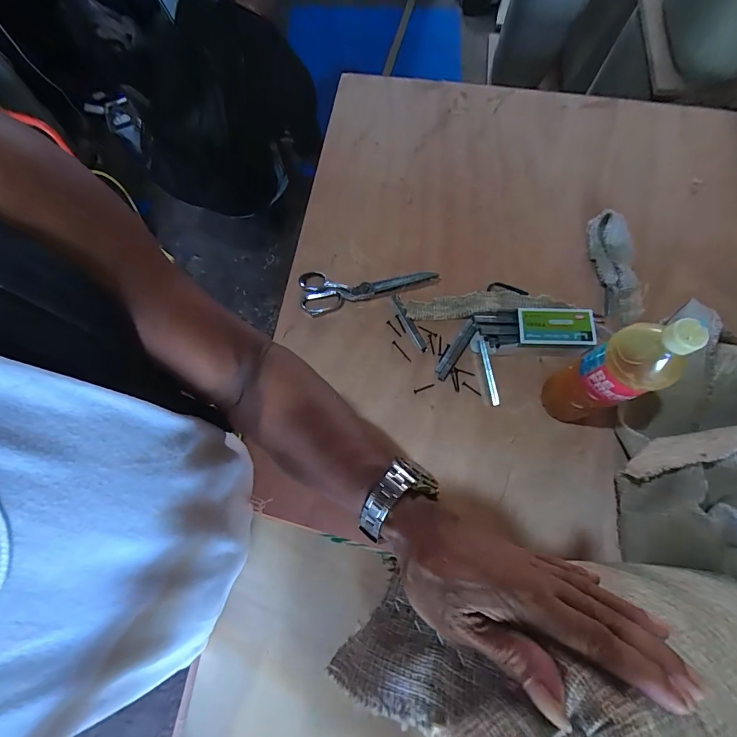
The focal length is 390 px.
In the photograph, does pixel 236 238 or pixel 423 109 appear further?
pixel 236 238

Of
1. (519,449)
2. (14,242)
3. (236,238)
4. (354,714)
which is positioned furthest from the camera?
(236,238)

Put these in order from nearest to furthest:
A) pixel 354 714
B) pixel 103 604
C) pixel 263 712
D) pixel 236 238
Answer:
pixel 103 604
pixel 354 714
pixel 263 712
pixel 236 238

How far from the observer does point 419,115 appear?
88.4 cm

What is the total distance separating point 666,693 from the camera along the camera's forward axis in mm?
204

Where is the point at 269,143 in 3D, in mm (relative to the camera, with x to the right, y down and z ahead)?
(-328, -746, 1300)

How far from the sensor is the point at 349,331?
684 millimetres

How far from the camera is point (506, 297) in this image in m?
0.674

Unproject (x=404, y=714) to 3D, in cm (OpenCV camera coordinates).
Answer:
(2.5, 23.9, 27.1)

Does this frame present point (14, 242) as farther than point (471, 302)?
No

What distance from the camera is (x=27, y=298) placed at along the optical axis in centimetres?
17.3

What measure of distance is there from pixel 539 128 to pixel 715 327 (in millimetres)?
532

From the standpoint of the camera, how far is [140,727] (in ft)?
3.652

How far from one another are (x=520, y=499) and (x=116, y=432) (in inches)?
22.39

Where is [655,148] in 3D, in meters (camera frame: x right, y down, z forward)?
(0.556, -0.428, 0.760)

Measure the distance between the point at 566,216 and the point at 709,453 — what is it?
0.465 m

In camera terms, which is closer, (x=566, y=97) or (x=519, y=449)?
(x=519, y=449)

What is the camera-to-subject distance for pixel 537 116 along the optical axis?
2.672ft

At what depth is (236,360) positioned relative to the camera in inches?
12.67

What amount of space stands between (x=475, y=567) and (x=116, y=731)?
57.37 inches

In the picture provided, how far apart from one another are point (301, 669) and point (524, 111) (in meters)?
1.010

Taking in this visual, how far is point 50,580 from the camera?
20.4cm

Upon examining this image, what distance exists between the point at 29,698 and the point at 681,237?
1033 mm
